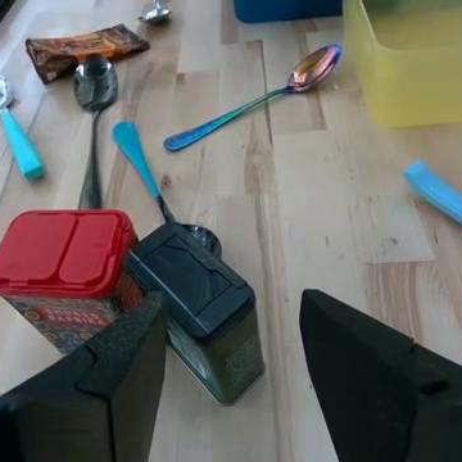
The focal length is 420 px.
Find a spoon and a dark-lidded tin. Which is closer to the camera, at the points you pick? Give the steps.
Spoon: at (316, 64), depth: about 35.7 cm
Dark-lidded tin: at (173, 268), depth: about 17.2 cm
Compare the depths: 17.2 < 35.7
Answer: dark-lidded tin
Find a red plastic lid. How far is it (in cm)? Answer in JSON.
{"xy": [62, 248], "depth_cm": 19.1}
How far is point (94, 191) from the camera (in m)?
0.33
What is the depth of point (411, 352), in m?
0.07
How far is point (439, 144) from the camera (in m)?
0.30
